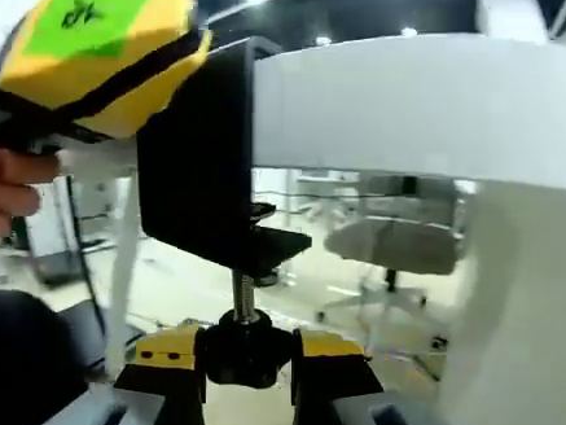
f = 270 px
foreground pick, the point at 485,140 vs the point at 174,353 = The point at 485,140.
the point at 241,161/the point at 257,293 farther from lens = The point at 257,293.
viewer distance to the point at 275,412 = 26 inches.
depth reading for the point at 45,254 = 54 inches.
